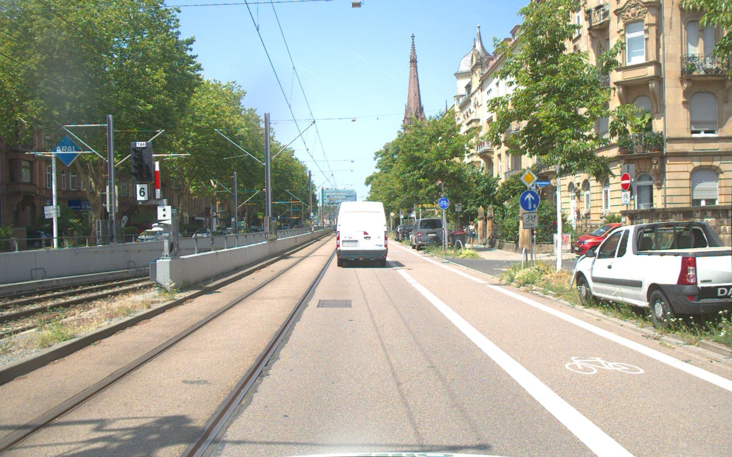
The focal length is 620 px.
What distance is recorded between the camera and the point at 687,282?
8679 mm

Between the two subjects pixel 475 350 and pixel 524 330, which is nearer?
pixel 475 350

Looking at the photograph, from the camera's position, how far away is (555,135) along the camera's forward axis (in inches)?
604

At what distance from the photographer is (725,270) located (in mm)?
8566

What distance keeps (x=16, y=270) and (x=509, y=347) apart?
66.3 ft

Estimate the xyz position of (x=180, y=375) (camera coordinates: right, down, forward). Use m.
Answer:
(-1.97, 1.48, 6.35)

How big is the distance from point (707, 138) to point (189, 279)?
90.8 ft

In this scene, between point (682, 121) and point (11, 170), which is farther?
point (11, 170)

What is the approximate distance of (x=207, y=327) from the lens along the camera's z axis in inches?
378

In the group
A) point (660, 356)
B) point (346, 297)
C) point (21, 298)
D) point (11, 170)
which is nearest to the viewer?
point (660, 356)

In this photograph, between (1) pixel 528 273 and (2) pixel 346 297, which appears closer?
(2) pixel 346 297

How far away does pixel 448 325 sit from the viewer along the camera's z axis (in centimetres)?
970

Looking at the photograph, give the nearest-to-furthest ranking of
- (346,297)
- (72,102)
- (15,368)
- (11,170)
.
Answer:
(15,368)
(346,297)
(72,102)
(11,170)

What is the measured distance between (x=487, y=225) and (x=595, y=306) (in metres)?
27.8

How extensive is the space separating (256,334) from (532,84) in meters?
10.9

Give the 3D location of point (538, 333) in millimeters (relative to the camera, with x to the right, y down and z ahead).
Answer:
(2431, 1523, 9004)

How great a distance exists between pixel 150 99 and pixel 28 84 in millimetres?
7718

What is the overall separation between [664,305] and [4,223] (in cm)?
6086

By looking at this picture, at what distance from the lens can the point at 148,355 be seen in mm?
7407

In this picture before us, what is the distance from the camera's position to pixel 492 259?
1132 inches

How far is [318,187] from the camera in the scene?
2590 inches

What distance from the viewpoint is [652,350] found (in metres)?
7.86

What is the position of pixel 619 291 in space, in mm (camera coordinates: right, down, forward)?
(4292, 1094, 10665)
